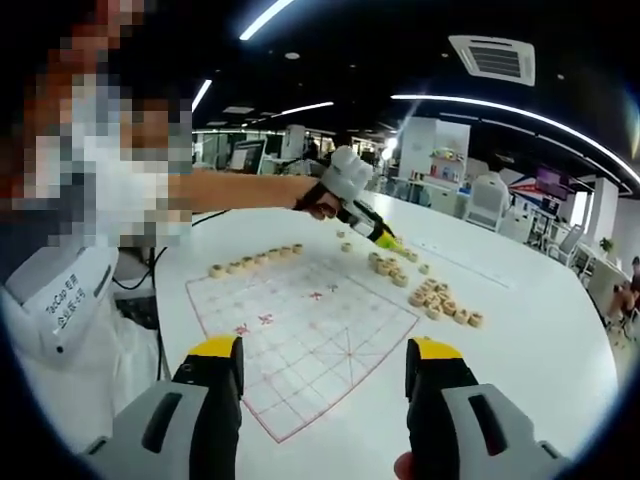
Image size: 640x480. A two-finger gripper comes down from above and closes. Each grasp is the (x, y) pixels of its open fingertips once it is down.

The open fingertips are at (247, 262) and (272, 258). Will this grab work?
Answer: No

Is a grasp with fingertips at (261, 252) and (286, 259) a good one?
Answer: Yes

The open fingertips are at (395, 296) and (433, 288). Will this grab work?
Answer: No

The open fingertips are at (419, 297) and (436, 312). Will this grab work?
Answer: No

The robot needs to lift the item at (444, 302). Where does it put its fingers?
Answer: [[422, 314], [455, 299]]

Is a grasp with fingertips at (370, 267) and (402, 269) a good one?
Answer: Yes

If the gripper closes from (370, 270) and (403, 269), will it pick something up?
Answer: Yes

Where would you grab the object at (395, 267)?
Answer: [[365, 263], [401, 264]]

